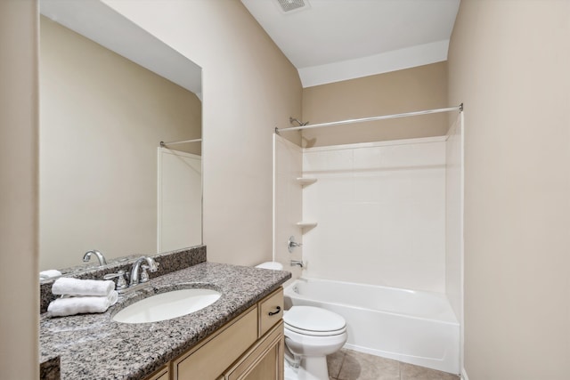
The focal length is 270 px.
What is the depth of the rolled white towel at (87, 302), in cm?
84.0
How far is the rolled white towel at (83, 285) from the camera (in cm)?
86.9
